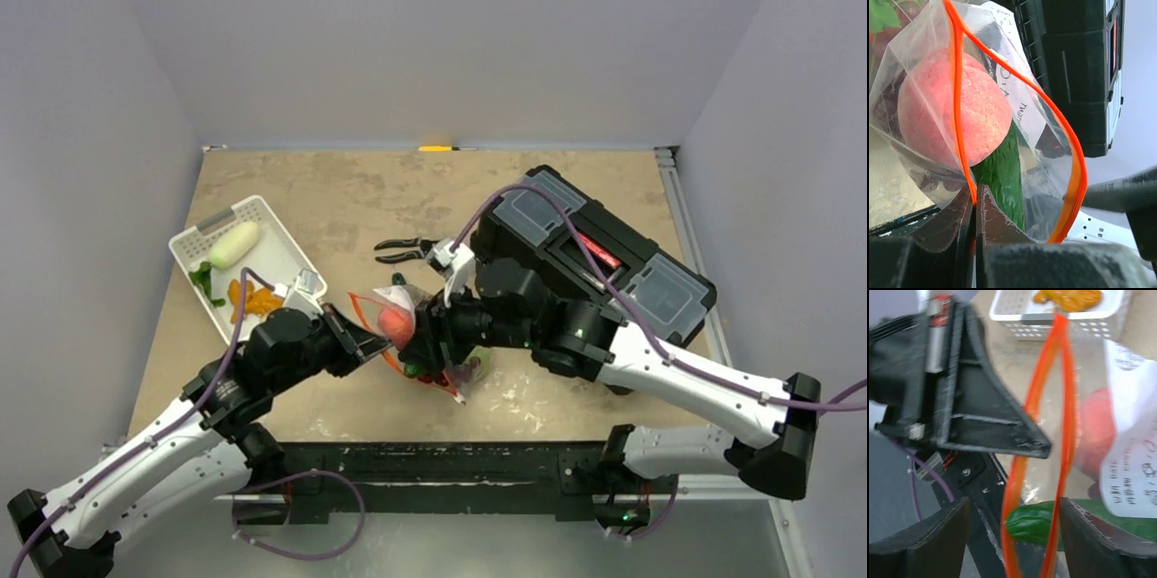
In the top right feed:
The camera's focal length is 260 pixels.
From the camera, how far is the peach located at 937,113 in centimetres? around 14.3 cm
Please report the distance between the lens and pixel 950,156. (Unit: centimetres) around 14.5 cm
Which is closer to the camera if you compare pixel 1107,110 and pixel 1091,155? pixel 1107,110
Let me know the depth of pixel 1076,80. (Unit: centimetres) around 40.4 cm
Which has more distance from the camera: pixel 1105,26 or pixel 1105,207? pixel 1105,26
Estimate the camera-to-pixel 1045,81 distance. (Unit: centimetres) around 41.6 cm
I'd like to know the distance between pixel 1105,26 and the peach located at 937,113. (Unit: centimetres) around 29.0 cm
